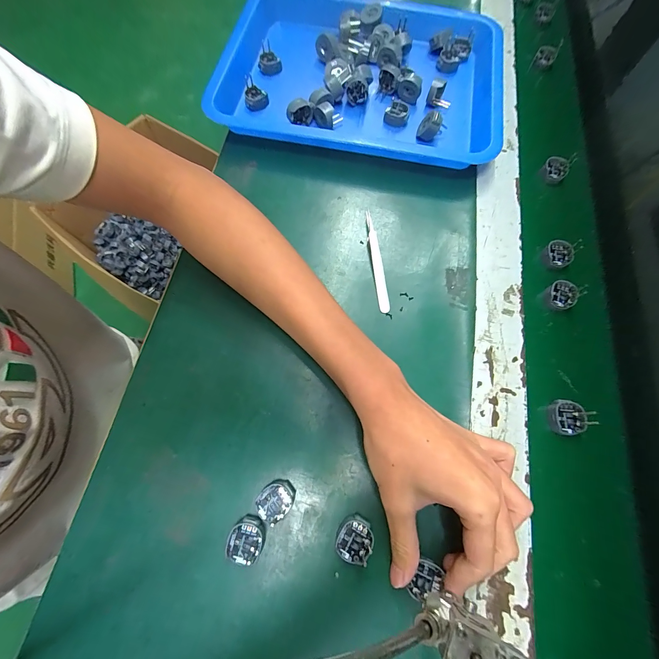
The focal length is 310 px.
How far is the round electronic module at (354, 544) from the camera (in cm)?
22.3
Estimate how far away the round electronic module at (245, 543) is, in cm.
22.3
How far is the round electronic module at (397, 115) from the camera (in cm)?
36.3
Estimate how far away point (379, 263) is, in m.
0.30
